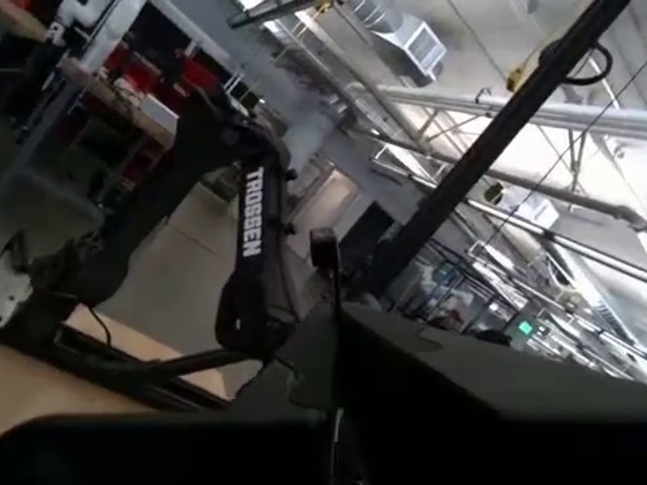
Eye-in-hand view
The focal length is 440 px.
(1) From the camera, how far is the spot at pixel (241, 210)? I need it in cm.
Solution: About 42.3cm
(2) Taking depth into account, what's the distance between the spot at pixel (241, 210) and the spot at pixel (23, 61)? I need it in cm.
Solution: About 278.9cm
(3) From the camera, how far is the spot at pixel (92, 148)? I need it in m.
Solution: About 3.336m
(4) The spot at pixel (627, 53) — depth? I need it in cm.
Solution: About 258.5cm
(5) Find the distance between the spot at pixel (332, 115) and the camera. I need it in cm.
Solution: About 446.9cm
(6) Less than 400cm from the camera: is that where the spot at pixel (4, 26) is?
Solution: Yes
